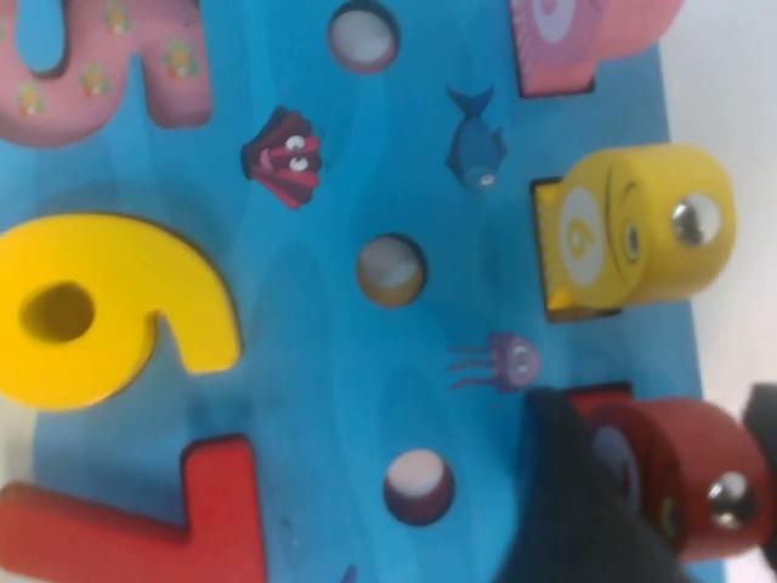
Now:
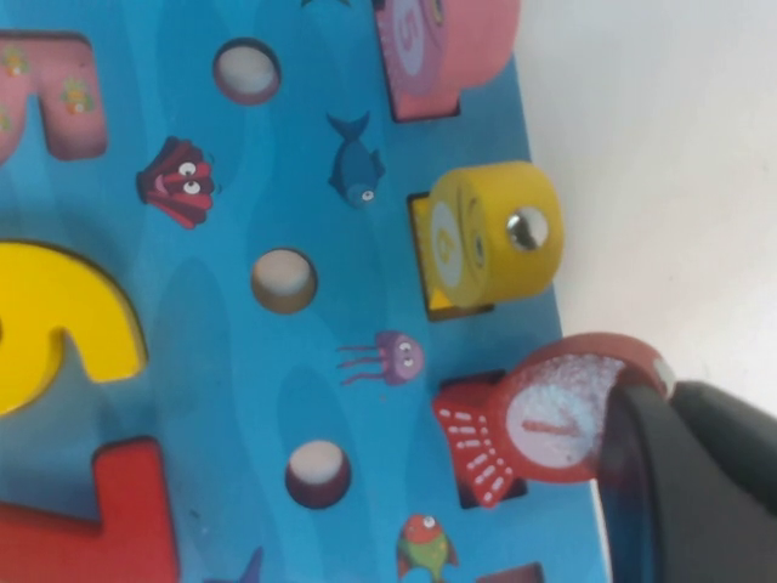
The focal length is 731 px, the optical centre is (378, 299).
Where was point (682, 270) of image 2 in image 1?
out of view
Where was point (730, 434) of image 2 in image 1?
on the gripper
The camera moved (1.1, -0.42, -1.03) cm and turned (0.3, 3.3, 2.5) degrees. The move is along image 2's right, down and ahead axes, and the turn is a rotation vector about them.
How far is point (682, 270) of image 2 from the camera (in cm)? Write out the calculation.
Same point in image 1: out of view, so can't triangulate
Estimated depth ≈ 16.5 cm
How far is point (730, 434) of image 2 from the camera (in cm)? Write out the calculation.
Same point in image 1: it moves with the camera, so can't triangulate
Estimated depth ≈ 9.6 cm
